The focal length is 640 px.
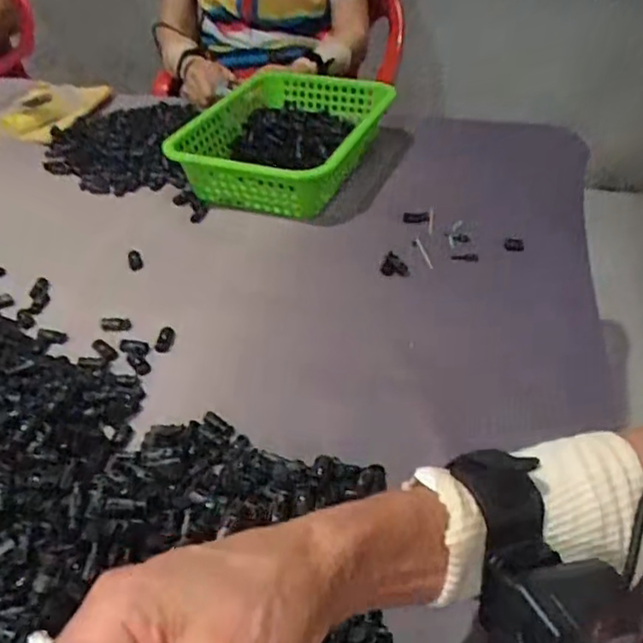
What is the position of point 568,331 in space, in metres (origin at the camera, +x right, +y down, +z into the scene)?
(0.577, 0.023, 1.494)

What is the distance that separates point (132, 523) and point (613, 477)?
28.9cm

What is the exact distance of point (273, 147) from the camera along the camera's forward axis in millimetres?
863

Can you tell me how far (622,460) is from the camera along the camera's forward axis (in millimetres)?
325

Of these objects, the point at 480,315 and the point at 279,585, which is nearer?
the point at 279,585

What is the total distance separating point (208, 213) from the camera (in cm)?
77.9

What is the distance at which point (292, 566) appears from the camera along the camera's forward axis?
0.220 m

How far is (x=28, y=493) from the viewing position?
1.455 feet

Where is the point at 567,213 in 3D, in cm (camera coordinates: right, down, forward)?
(55.7, -24.5, 144.7)

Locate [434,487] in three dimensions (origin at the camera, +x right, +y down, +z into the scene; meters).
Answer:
(0.050, 0.074, 0.283)

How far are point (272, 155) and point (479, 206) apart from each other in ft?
1.647

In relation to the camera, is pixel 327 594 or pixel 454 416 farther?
pixel 454 416

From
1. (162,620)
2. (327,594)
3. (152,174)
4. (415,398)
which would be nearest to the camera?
(162,620)

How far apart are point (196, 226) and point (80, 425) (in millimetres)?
327

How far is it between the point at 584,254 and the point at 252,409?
0.943 meters

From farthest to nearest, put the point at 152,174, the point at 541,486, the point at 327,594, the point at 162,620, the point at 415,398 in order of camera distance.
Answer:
the point at 415,398
the point at 152,174
the point at 541,486
the point at 327,594
the point at 162,620

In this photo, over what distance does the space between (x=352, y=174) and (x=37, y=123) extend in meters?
0.494

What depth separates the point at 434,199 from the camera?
1.097m

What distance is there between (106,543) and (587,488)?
0.287 meters

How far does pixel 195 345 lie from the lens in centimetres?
77.8

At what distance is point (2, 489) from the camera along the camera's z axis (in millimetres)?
444

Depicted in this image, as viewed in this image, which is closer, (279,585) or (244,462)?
(279,585)

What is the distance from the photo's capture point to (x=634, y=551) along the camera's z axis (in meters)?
0.312
